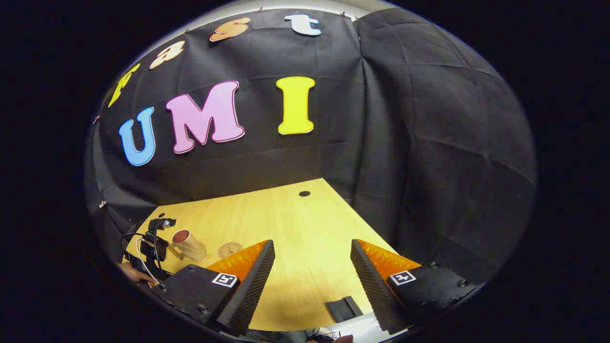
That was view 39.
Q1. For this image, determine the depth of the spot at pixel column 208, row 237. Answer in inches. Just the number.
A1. 17.5

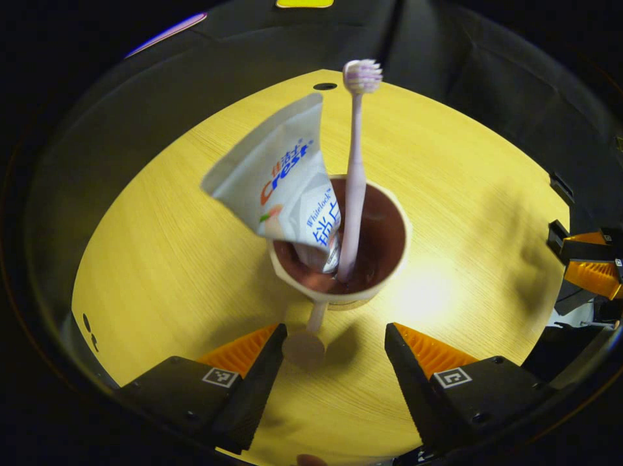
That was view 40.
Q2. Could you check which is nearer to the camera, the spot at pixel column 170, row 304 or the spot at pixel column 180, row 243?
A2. spot at pixel column 170, row 304

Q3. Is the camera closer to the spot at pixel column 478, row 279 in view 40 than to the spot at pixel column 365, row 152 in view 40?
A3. Yes.

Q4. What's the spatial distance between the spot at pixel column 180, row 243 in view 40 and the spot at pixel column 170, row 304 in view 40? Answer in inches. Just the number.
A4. 3.6

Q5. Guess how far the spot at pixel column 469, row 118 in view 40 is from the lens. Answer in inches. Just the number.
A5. 11.0

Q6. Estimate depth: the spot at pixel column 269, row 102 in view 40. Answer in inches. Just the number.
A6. 13.2

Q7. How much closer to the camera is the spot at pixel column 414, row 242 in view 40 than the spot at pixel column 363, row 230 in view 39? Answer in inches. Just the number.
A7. 8.4

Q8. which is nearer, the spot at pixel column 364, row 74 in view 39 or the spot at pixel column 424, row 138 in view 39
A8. spot at pixel column 424, row 138 in view 39

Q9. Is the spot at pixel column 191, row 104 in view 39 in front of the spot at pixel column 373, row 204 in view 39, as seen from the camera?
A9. Yes.

